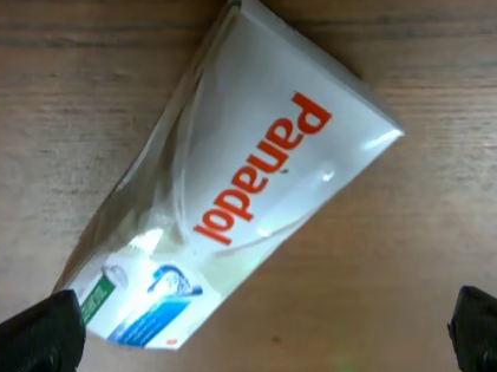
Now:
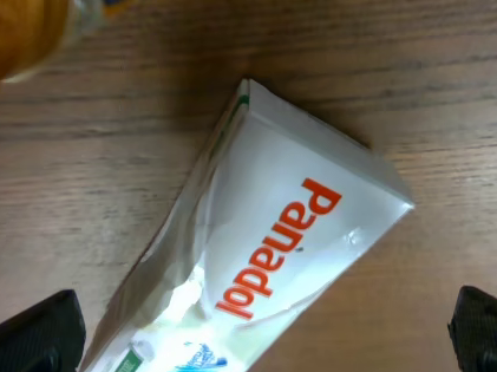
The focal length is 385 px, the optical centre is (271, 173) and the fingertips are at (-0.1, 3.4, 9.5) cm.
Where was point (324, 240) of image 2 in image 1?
[310, 163]
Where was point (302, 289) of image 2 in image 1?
[285, 216]
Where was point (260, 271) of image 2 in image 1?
[242, 192]
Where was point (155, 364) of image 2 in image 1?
[129, 292]
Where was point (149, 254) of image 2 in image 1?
[126, 181]
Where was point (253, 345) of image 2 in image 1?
[230, 274]
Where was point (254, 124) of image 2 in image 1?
[245, 26]
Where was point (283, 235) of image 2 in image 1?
[269, 154]
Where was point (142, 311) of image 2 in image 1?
[116, 234]
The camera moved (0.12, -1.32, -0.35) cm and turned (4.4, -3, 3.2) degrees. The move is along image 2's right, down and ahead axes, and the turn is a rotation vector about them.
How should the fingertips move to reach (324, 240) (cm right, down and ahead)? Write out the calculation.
In image 1: (310, 163)
Lens distortion: small
Corrected for the turn = (310, 163) rotated by (-4.4, 3, -3.2) degrees = (331, 190)
Disparity in y = 190 − 240 = -50 px
Pixels from centre = 190 − 173 = 17 px
Depth = (focal length × move down − pixels from centre × move ahead) / disparity = (385 × (-1.32) − 17 × (-0.35)) / (-50) = (-508.2 − (-5.95)) / (-50) = -502.25 / (-50) = 10.0 cm
Right of the camera = (x − centre x) × depth / focal length = (324 − 271) × 10.0 / 385 = 1.4 cm
Down from the camera = (y − centre y) × depth / focal length = (240 − 173) × 10.0 / 385 = 1.7 cm
Offset = (right, down, depth) − fingertips = (1.4, 1.7, 10.0) − (-0.1, 3.4, 9.5) = (1.5, -1.7, 0.5) cm
Between the fingers? maybe
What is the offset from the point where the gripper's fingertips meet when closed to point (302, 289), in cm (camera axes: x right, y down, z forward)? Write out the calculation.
In image 1: (285, 216)
Lens distortion: small
Corrected for the turn = (285, 216) rotated by (-4.4, 3, -3.2) degrees = (309, 245)
Disparity in y = 245 − 289 = -44 px
Pixels from centre = 245 − 173 = 72 px
Depth = (focal length × move down − pixels from centre × move ahead) / disparity = (385 × (-1.32) − 72 × (-0.35)) / (-44) = (-508.2 − (-25.2)) / (-44) = -483 / (-44) = 11.0 cm
Right of the camera = (x − centre x) × depth / focal length = (302 − 271) × 11.0 / 385 = 0.9 cm
Down from the camera = (y − centre y) × depth / focal length = (289 − 173) × 11.0 / 385 = 3.3 cm
Offset = (right, down, depth) − fingertips = (0.9, 3.3, 11.0) − (-0.1, 3.4, 9.5) = (1.0, -0.1, 1.5) cm
Between the fingers? maybe
